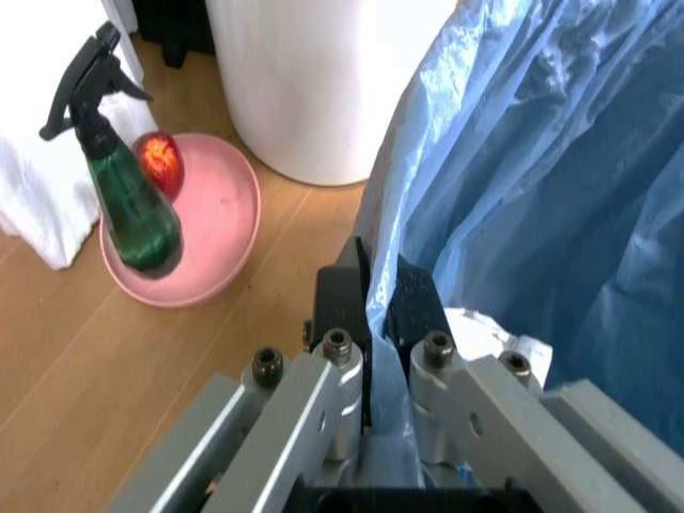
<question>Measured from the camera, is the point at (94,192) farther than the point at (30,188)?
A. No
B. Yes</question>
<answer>B</answer>
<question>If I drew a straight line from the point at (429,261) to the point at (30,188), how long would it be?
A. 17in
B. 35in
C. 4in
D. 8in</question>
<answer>A</answer>
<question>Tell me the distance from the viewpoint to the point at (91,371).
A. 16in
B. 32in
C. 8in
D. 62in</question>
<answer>A</answer>
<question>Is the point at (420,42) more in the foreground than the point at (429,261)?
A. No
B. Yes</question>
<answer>A</answer>
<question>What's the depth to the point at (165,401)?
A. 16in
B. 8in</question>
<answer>A</answer>
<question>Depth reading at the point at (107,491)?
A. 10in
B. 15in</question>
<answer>B</answer>
